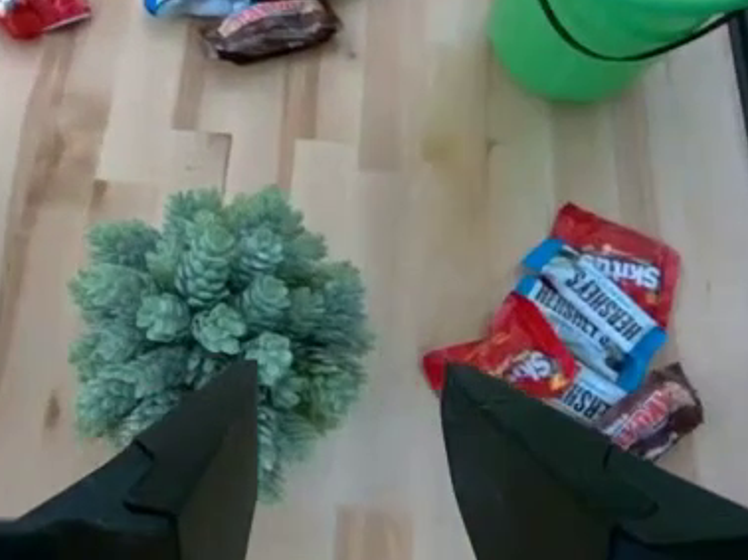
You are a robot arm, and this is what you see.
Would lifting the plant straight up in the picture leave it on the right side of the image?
no
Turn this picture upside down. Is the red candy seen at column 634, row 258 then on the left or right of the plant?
left
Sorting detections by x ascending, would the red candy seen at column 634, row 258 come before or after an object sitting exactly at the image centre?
after
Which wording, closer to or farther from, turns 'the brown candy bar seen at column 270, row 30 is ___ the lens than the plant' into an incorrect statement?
closer to
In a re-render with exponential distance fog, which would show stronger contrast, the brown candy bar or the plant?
the plant
